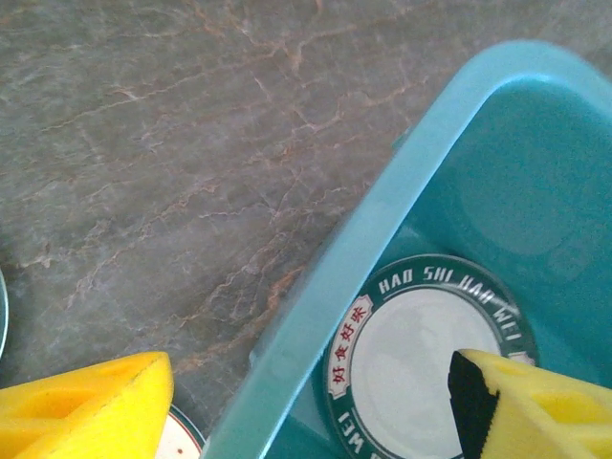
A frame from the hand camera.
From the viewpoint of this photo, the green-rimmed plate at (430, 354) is 29.5 centimetres away.
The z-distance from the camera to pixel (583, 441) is 5.6 centimetres.
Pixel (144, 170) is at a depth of 28.3 centimetres.
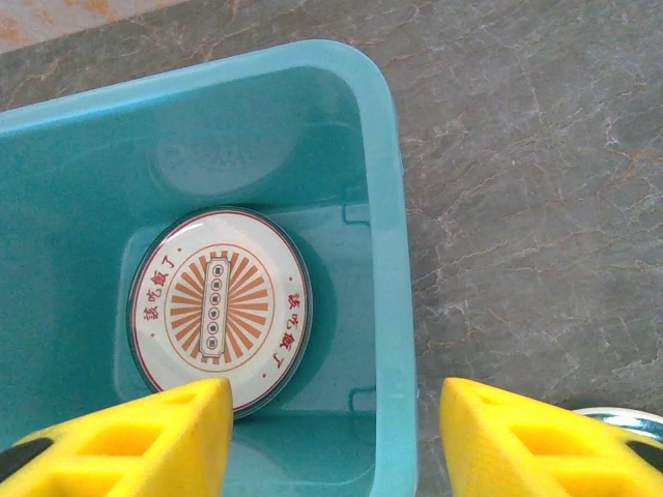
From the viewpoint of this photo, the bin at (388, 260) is 16.0 centimetres away.
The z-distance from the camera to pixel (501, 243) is 32.2 centimetres.
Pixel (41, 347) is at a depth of 33.4 centimetres.
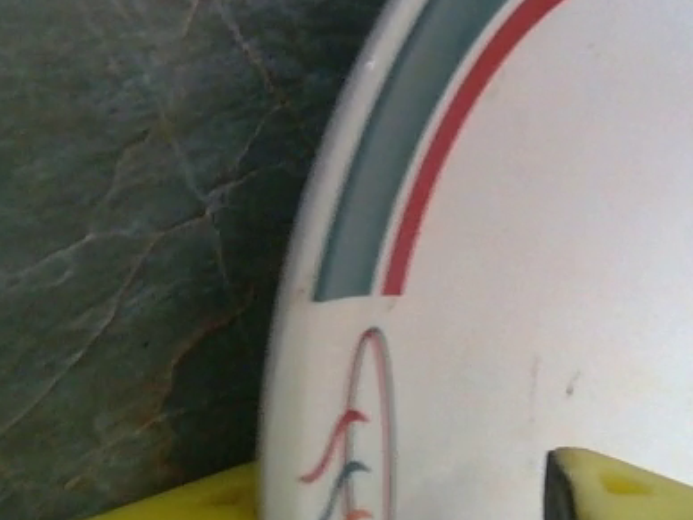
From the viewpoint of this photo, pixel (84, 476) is 7.9 centimetres away.
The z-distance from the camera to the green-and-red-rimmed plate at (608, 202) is 11.7 centimetres.
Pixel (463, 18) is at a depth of 8.0 centimetres.
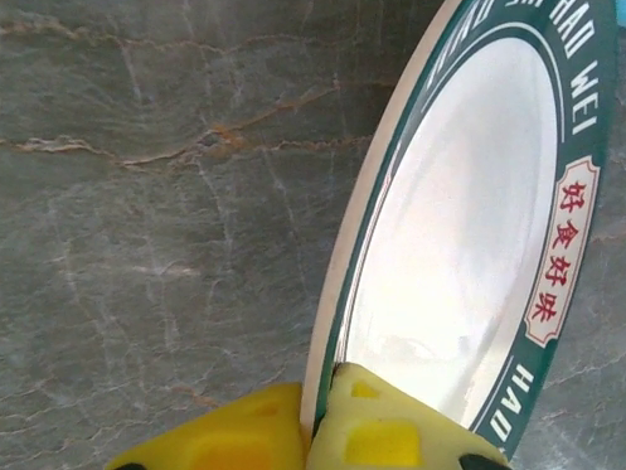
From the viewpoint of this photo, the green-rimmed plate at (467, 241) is 17.3 centimetres away.
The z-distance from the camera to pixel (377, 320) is 16.2 centimetres.
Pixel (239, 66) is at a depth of 12.7 centimetres.
